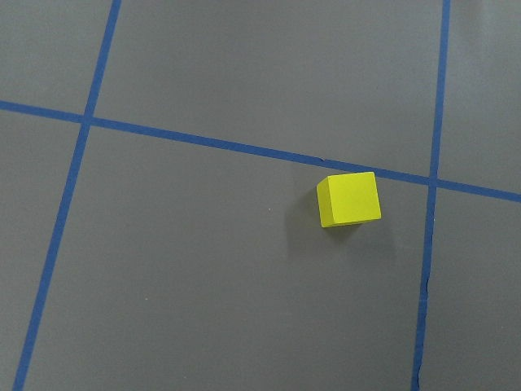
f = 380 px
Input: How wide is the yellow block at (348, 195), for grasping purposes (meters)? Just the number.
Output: 0.063
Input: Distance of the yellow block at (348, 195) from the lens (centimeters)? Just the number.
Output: 37.8
